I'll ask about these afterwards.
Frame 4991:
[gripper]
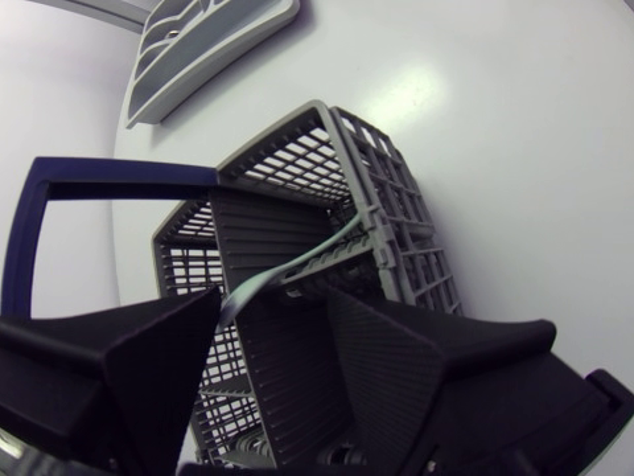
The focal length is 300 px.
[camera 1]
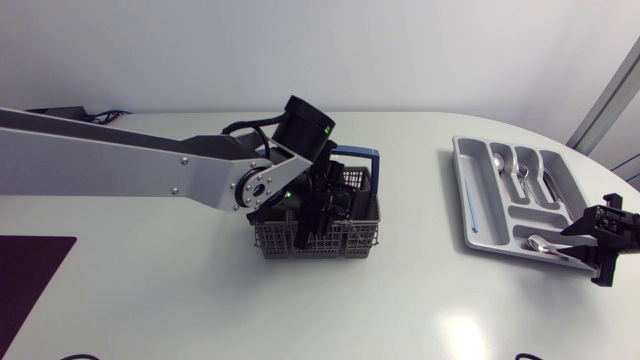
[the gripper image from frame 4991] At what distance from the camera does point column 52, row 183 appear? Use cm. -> 7.2cm.
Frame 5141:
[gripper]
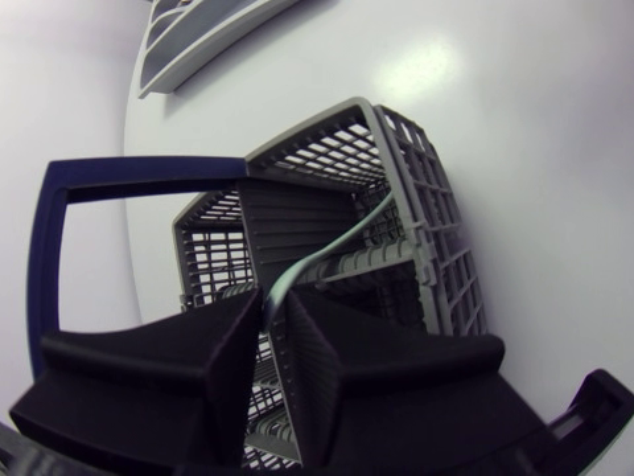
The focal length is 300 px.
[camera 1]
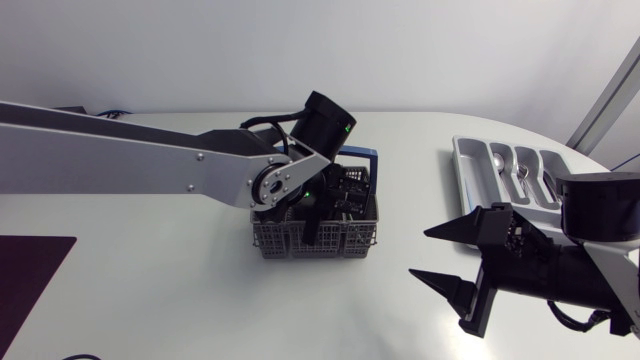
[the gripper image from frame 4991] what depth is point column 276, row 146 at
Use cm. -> 12.6cm.
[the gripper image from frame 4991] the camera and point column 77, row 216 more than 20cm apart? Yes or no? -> Yes.
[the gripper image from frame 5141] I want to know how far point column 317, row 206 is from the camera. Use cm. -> 18.1cm.
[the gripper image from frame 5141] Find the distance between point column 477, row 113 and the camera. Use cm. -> 17.3cm.
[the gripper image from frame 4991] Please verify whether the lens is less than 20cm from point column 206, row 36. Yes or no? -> No.
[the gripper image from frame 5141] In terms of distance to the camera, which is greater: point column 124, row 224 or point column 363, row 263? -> Point column 124, row 224.
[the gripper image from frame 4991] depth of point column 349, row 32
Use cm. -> 22.9cm.
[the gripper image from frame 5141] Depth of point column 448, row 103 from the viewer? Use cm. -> 18.5cm.
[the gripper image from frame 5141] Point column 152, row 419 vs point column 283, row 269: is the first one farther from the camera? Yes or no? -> No.
